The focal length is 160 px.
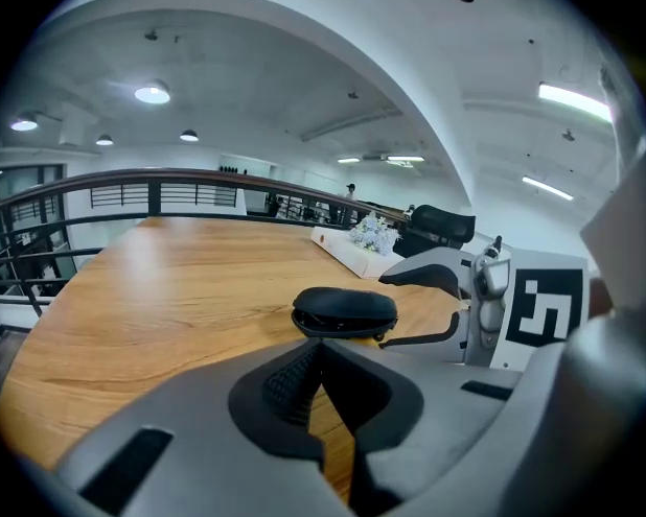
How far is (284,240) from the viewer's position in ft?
1.89

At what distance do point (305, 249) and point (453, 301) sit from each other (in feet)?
1.77

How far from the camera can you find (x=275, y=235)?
0.61 m

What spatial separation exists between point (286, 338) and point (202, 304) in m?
0.14

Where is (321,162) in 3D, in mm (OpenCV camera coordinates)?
(-47, -3696, 5547)

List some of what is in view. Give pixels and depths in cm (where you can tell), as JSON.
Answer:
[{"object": "case", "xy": [344, 312], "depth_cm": 19.0}, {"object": "railing", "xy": [143, 193]}]

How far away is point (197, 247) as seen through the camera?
1.163 ft

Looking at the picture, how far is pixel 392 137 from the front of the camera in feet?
10.96

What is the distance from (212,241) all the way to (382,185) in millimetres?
5489

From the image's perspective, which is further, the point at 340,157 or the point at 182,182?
the point at 340,157

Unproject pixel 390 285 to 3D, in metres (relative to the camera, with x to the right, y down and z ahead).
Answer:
(0.195, 0.078, 0.434)

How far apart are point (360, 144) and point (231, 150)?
4071 millimetres

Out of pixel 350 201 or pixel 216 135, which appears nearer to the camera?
pixel 350 201

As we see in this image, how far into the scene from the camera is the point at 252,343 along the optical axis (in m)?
0.17

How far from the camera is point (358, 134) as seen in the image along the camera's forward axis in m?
3.80

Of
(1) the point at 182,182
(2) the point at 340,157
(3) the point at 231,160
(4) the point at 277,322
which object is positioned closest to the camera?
(4) the point at 277,322

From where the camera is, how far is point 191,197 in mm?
4109

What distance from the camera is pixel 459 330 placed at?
114 mm
